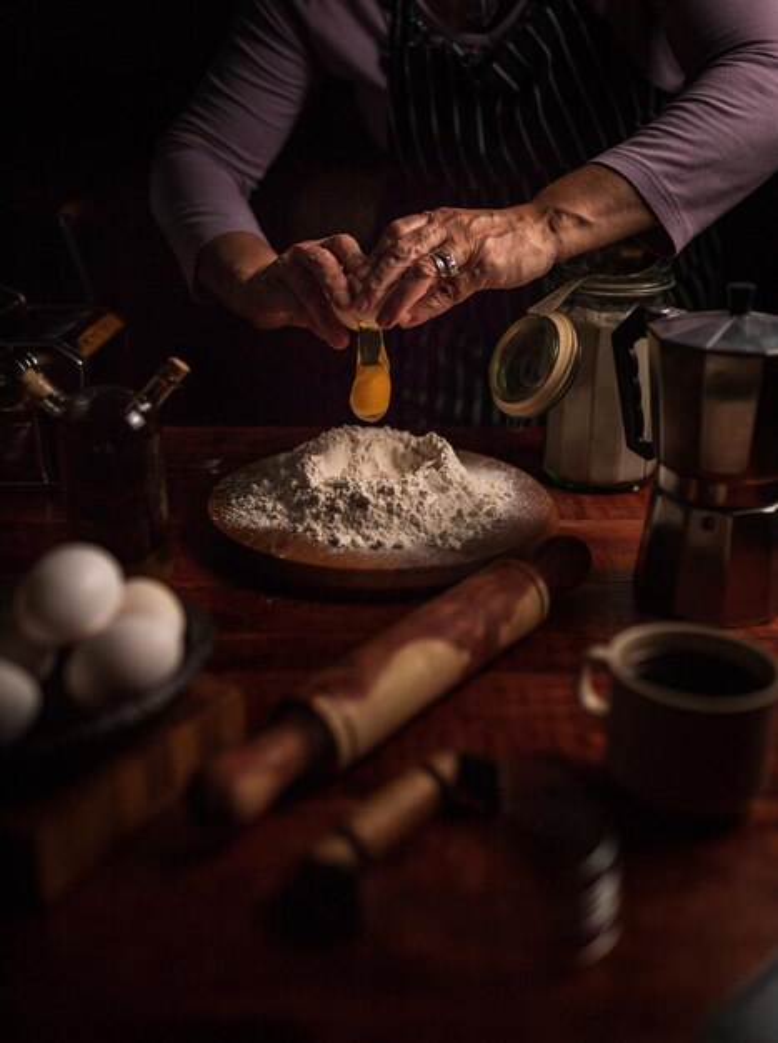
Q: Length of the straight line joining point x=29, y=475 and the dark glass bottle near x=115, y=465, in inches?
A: 7.7 in
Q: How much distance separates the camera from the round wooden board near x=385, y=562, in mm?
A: 1138 mm
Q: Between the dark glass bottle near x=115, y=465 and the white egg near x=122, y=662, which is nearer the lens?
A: the white egg
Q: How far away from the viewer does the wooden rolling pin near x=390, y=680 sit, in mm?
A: 958 mm
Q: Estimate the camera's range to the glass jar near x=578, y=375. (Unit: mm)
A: 1291 mm
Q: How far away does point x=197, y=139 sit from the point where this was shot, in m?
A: 1.662 m
